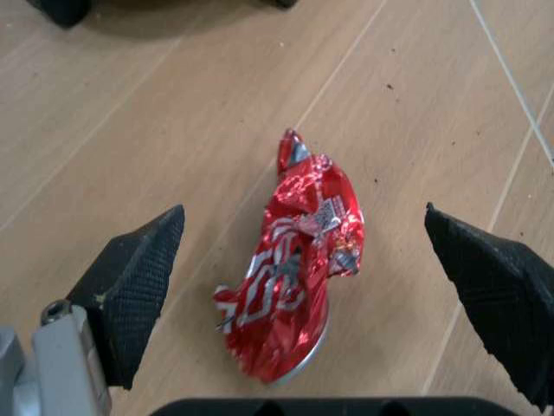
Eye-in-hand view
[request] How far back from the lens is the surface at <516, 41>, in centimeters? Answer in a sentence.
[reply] The surface at <516, 41> lies at roughly 22.3 centimeters from the camera.
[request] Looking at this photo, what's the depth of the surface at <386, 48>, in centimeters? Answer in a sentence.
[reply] Relative to the camera, the surface at <386, 48> sits at a depth of 23.1 centimeters.
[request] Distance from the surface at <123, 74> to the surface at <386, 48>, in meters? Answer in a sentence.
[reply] The surface at <386, 48> and the surface at <123, 74> sit about 0.228 meters from each other.
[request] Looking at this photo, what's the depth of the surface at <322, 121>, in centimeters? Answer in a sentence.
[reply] The surface at <322, 121> sits 21.1 centimeters from the camera.
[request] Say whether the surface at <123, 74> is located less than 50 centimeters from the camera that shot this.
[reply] yep
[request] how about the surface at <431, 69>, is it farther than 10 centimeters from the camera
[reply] yep
